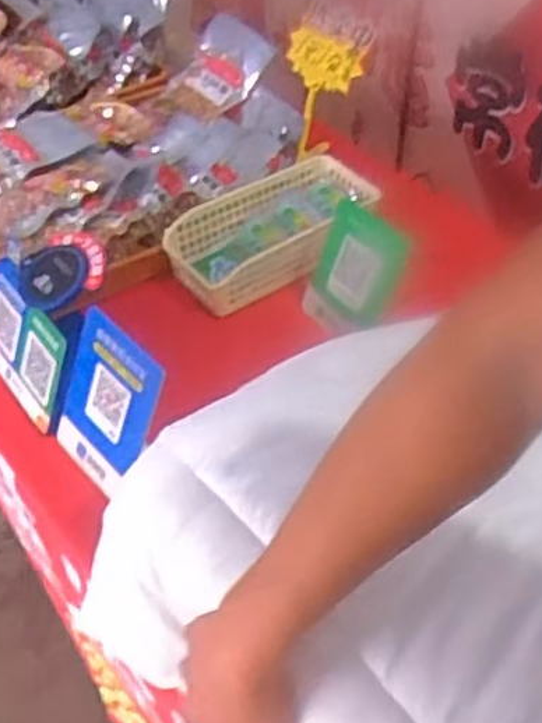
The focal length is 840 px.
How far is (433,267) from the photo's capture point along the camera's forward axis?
1381 millimetres

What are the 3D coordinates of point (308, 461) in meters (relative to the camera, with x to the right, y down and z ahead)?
(0.031, 0.082, 0.699)

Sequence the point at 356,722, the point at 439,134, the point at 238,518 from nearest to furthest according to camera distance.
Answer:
the point at 356,722, the point at 238,518, the point at 439,134

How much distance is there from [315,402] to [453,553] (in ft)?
0.594

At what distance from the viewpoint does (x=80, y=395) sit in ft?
2.875

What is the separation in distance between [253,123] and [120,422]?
22.12 inches

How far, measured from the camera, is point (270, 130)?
1.212m

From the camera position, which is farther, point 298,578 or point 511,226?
point 511,226

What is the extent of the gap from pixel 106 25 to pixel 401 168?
1.866ft

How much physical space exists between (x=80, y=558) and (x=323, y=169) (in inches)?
23.79

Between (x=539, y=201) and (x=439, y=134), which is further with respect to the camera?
(x=439, y=134)

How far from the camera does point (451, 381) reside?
0.459 meters

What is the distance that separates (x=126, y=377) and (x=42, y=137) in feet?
1.701

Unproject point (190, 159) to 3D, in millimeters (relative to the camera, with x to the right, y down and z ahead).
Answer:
(-107, -271, 1134)

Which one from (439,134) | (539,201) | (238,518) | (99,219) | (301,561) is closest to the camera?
(301,561)

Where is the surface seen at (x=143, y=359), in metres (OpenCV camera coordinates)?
(-0.117, -0.003, 0.794)

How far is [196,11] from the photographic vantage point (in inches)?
87.17

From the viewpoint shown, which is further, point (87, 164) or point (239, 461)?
point (87, 164)

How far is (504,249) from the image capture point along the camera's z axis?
1.377 meters

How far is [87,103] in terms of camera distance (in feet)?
4.212

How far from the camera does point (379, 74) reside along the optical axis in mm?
1522

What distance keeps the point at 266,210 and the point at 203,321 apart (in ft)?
0.567

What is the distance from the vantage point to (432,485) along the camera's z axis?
48.5 cm
